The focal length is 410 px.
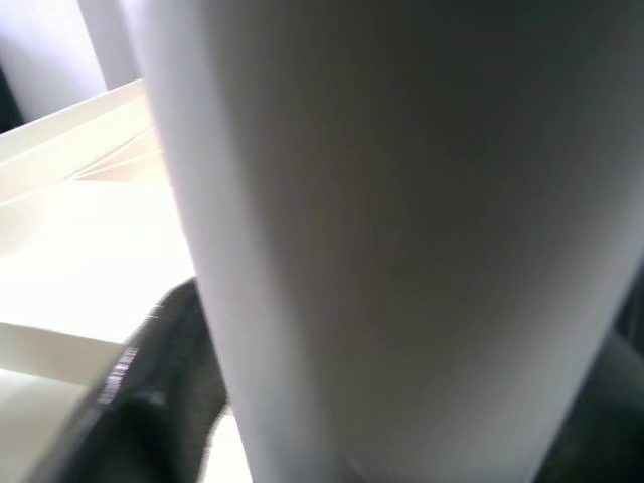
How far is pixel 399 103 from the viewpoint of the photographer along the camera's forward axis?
0.137 ft

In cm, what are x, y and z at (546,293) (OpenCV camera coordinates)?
(2.9, 0.7, 5.3)

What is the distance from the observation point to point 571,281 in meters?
0.053

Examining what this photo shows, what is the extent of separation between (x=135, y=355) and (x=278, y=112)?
41 millimetres

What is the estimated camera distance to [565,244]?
0.161ft

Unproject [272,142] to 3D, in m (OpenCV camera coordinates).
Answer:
(-0.006, -0.011, 0.049)

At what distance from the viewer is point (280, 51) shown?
1.71 inches

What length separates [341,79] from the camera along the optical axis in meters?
0.043

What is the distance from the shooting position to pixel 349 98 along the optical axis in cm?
4.3

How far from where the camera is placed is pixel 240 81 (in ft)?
0.153

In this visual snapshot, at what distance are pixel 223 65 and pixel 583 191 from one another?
43mm

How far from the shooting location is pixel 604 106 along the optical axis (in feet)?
0.134

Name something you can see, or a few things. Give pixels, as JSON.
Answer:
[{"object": "leg", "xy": [403, 242]}]
